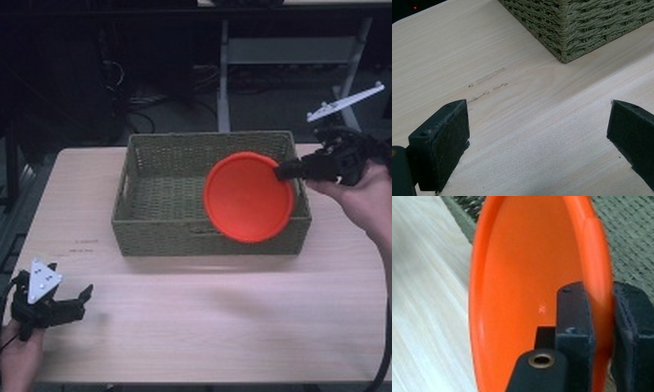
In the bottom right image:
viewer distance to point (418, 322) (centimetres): 44
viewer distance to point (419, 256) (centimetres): 50
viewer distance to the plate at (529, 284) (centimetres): 21
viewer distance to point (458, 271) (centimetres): 46
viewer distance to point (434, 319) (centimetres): 44
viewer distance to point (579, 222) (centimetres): 10
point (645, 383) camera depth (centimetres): 7
